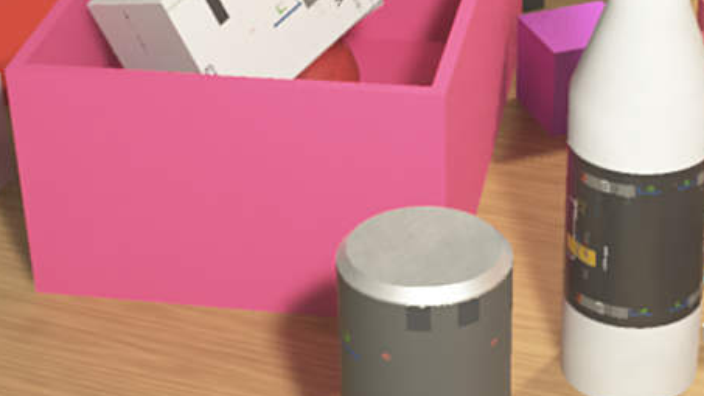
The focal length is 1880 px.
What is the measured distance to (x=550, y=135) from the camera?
3.365ft

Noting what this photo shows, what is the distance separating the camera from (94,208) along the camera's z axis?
0.87 meters

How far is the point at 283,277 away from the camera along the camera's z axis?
873 mm

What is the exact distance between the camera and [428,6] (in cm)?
111.4

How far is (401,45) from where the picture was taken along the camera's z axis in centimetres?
112.2

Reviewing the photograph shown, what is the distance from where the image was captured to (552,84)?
101.0 cm

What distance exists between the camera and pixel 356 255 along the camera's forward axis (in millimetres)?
695

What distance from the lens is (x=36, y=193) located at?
0.88 m
